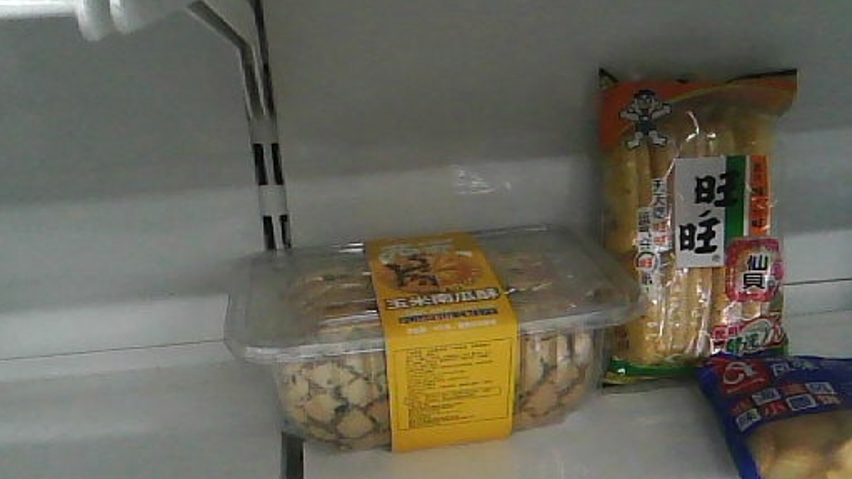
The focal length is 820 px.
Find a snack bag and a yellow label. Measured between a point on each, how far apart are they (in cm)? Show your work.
Snack bag: pixel (684, 144), depth ~ 53.2 cm
Yellow label: pixel (451, 324), depth ~ 44.9 cm
Offset across the image ~ 19.3 cm
Depth offset = 53.2 - 44.9 = 8.3 cm
Distance = sqrt(offset across the image**2 + depth offset**2) = sqrt(19.3**2 + 8.3**2) = 21.0 cm
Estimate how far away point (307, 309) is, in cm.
48.1
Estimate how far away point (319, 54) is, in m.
0.52
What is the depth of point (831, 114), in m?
0.60
